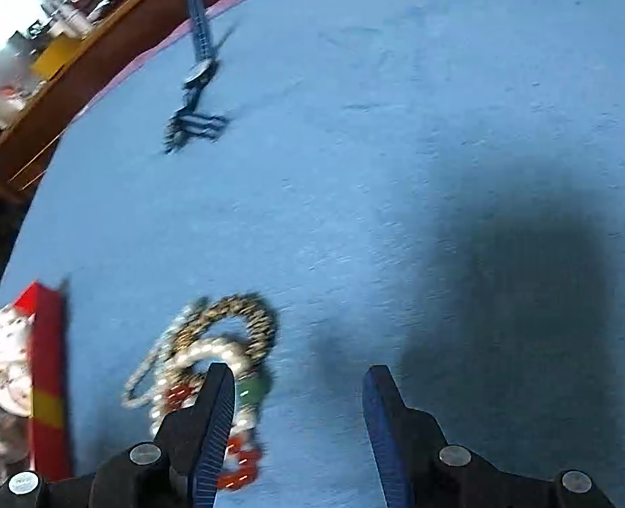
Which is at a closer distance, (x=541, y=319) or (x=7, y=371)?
(x=541, y=319)

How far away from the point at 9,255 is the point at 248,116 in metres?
1.130

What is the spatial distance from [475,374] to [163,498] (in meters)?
0.112

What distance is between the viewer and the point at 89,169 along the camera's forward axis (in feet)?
1.490

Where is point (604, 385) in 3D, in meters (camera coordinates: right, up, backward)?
(0.098, -0.043, -0.110)

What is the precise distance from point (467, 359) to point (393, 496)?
7.7 centimetres

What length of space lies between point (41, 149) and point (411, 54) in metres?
1.024

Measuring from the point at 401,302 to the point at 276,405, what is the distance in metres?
0.070

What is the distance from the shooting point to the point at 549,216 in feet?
0.490

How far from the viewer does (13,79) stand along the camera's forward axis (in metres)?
0.713

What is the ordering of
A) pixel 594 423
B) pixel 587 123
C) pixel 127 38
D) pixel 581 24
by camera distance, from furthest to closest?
1. pixel 127 38
2. pixel 581 24
3. pixel 587 123
4. pixel 594 423

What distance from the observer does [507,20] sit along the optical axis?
0.704 feet

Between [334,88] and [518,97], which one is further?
[334,88]

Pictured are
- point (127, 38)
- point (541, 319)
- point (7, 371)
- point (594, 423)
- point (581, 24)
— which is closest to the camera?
point (594, 423)

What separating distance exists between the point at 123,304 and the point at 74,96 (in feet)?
2.403

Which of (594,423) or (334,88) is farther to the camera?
(334,88)

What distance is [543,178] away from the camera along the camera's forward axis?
15.8 cm

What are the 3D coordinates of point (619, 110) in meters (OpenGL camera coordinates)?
(0.146, 0.069, -0.149)

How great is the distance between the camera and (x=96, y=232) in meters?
0.354

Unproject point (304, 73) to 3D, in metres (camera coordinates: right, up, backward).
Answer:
(-0.006, 0.137, -0.297)

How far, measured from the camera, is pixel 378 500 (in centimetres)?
13.1

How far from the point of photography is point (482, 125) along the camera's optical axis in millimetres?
188

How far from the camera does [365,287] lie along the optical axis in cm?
18.0
